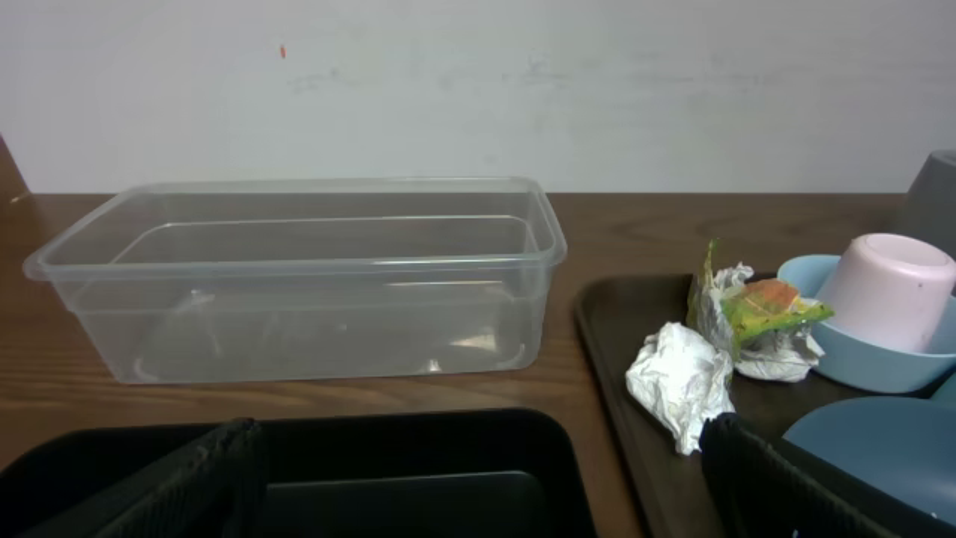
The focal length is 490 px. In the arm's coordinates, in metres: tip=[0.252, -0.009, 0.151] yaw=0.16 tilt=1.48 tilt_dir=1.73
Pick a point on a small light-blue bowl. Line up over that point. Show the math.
Small light-blue bowl: pixel (868, 366)
Going straight down, the gripper lands: below the picture
Gap right in the picture ≈ 0.246 m
Gap up in the picture ≈ 0.164 m
Picture right, in the arm's axes = (cos(yaw), sin(yaw)) = (cos(0.16), sin(0.16)) = (0.987, 0.159)
Picture up, in the arm's axes = (-sin(yaw), cos(yaw)) = (-0.159, 0.987)
Move = gap right × picture right + gap up × picture up = 0.246 × (0.987, 0.159) + 0.164 × (-0.159, 0.987) = (0.217, 0.201) m
Goal = tip + move = (0.252, -0.009) + (0.217, 0.201) = (0.469, 0.192) m
Distance to move = √(0.217² + 0.201²) = 0.296 m
Lined up to begin with (within 0.02 m)? 0.296 ≥ 0.02, so no
